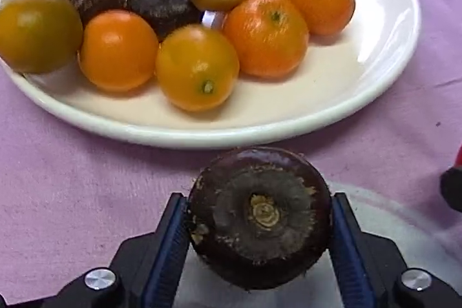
**If you stood in front of the camera looking at it, would the white plate at (343, 73) be on your right?**
No

**Would a gripper entering from the left border of the photo reach the white plate at (343, 73) sooner than one entering from the right border?**
No

